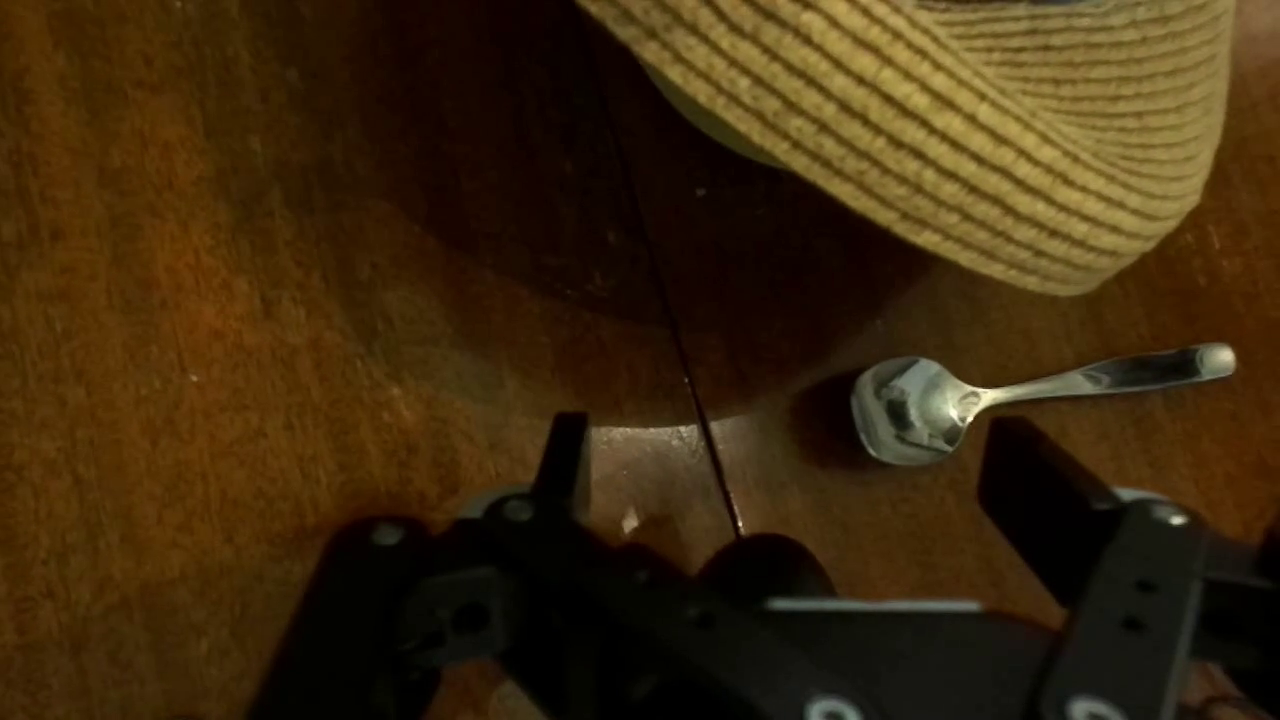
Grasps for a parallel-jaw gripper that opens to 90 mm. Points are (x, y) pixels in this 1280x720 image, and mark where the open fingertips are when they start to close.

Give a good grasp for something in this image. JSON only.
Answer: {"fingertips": [[899, 497], [922, 339]]}

